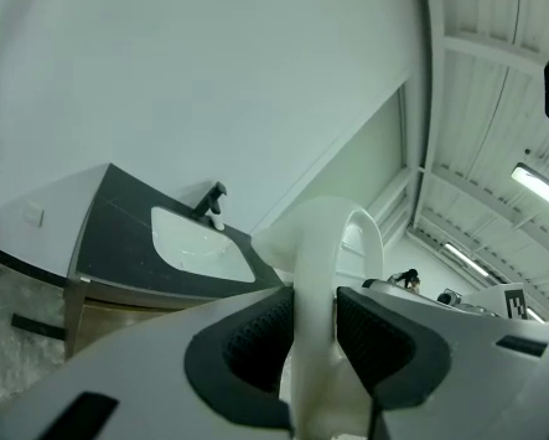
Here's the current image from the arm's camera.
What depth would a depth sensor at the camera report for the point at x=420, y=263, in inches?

139.6

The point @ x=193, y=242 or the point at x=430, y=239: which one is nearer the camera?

point @ x=193, y=242

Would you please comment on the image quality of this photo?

The image is somewhat soft, with muted colours and a slight greenish tint.

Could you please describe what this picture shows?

A gripper with black fingers holds a smooth, curved white object in a white-walled indoor space, with a dark-topped vanity on the left and a ribbed ceiling on the right.

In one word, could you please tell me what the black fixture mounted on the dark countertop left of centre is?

Faucet

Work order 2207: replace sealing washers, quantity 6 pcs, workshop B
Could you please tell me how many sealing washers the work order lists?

The work order lists 6 pcs of sealing washers.

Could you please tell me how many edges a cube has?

A cube has twelve edges.

